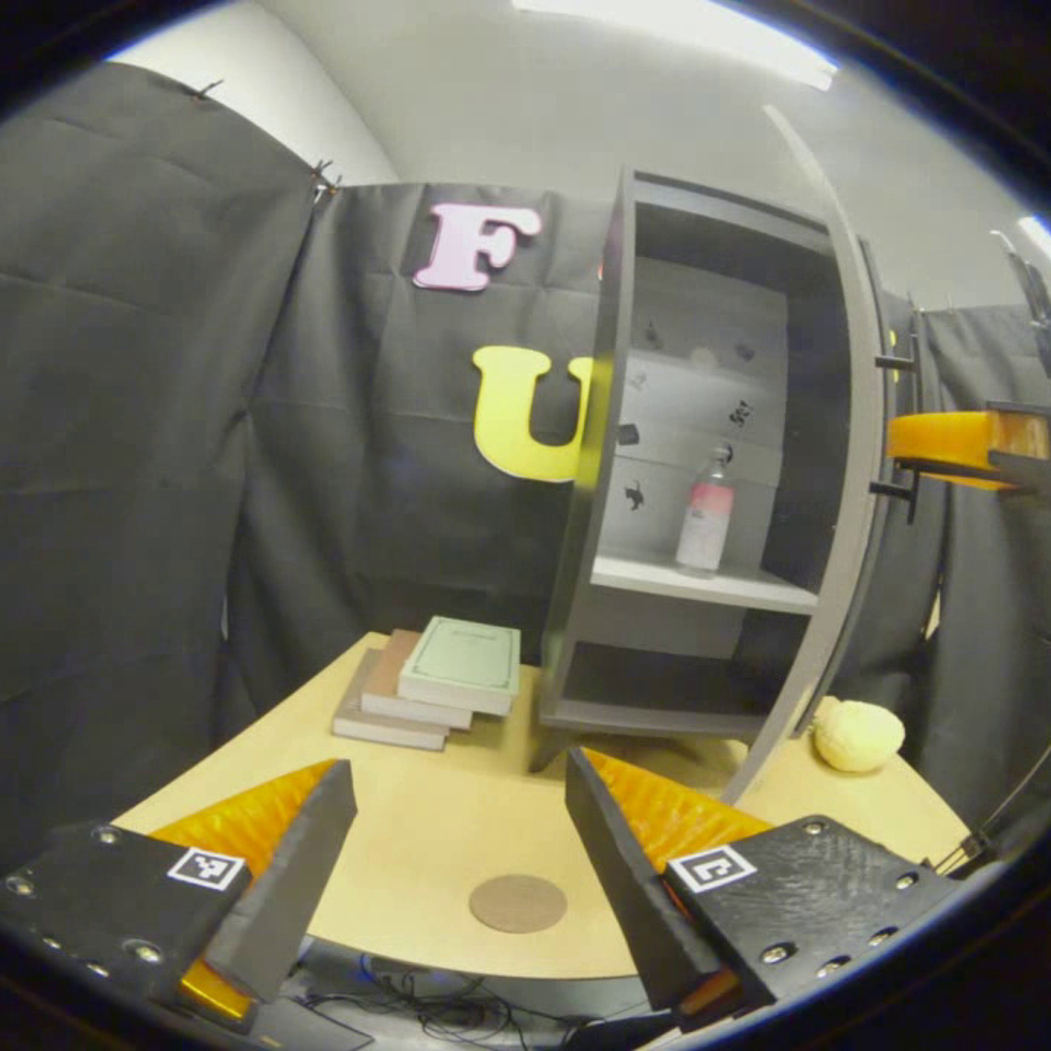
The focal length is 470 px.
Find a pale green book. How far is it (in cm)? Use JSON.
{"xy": [459, 673], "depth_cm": 72.1}
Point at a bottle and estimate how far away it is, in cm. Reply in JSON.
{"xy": [713, 494], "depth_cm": 58.5}
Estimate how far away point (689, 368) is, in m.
0.771
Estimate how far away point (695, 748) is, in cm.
70.1
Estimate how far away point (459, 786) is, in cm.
59.3
